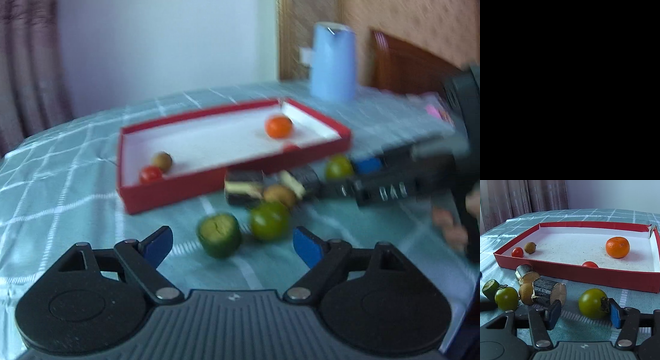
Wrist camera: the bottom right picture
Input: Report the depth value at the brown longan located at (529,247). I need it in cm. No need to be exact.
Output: 29 cm.
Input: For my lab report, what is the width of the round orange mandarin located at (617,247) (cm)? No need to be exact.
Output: 5 cm.
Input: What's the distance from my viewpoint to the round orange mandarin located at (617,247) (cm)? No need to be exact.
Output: 24 cm.
